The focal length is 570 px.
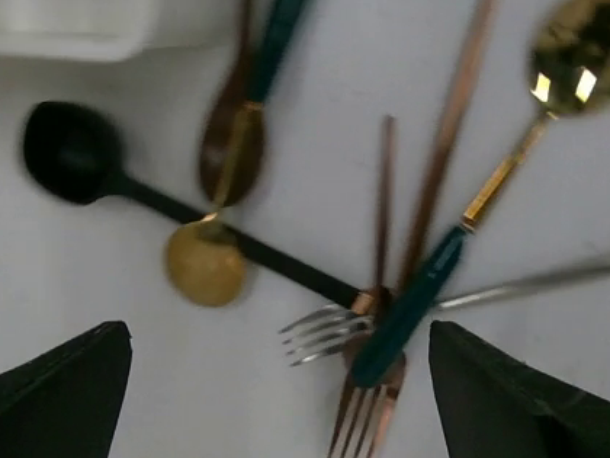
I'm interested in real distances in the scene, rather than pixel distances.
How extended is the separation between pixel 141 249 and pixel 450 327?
0.189 metres

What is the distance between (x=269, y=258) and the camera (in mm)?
258

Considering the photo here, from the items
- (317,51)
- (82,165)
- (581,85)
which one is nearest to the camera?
(581,85)

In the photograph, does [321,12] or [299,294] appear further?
[299,294]

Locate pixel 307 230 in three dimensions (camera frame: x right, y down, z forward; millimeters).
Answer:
(1, 1, 258)

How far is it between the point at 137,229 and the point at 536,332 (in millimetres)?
192

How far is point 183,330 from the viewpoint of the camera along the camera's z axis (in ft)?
0.944

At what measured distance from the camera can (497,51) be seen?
223 mm

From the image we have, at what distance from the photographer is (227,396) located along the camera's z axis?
0.290m

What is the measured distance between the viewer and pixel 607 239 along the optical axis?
8.88 inches

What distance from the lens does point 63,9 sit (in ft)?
0.851

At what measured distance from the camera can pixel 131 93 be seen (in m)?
0.266

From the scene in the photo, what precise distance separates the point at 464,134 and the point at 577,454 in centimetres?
17.7

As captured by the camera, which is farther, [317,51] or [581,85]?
[317,51]

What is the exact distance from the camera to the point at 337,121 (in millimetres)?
244

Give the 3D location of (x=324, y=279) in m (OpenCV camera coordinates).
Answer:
(0.009, 0.023, 0.254)

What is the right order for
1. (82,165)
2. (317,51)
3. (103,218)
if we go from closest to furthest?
(317,51), (82,165), (103,218)

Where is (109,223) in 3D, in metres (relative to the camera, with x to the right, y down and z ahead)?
(-0.098, -0.003, 0.285)

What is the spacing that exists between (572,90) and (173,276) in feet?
0.609

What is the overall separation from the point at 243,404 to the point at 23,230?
149mm

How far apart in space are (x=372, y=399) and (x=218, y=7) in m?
0.186

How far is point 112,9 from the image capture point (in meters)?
0.254

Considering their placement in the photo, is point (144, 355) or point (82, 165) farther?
point (144, 355)
